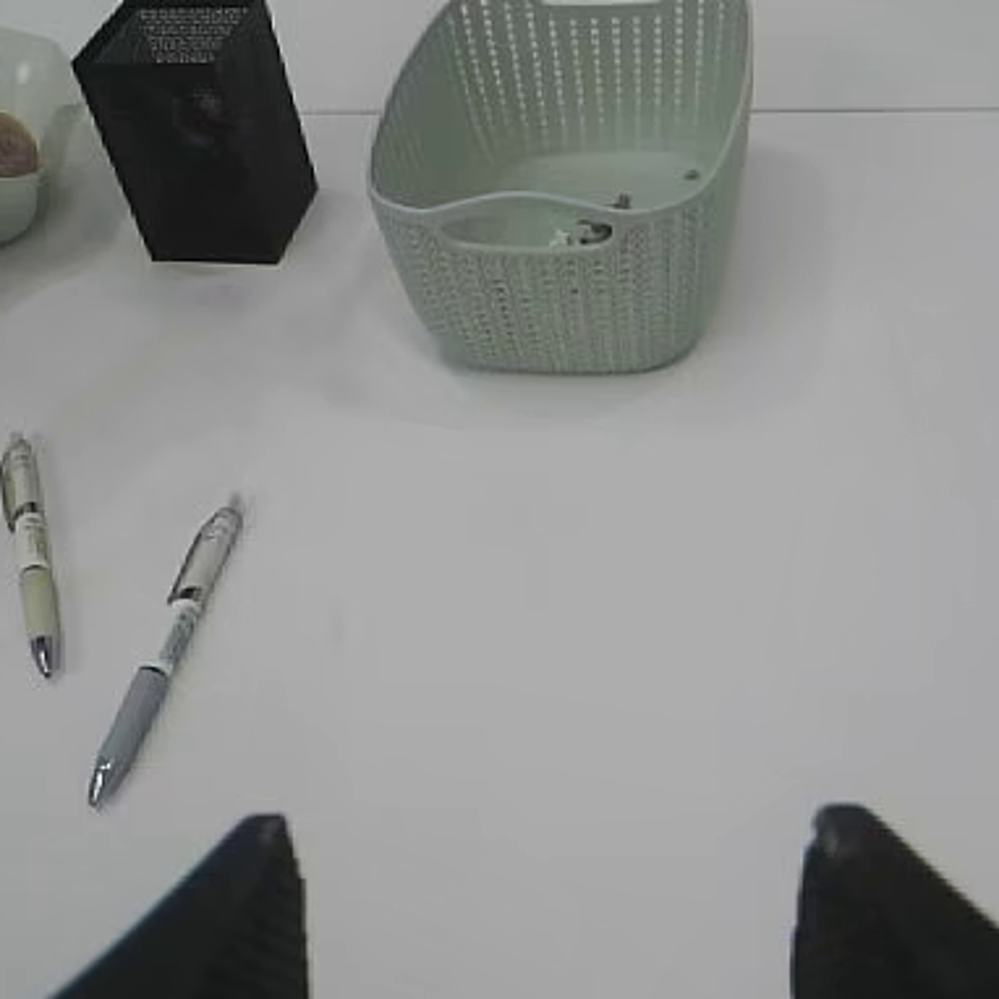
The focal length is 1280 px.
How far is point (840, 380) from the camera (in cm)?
55.2
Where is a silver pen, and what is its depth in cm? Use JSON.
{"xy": [202, 563], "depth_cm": 51.2}
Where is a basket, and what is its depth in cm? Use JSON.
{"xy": [558, 155], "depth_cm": 69.1}
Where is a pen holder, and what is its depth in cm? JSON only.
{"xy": [186, 79], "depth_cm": 59.0}
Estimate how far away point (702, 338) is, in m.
0.582
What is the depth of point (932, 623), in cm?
46.1
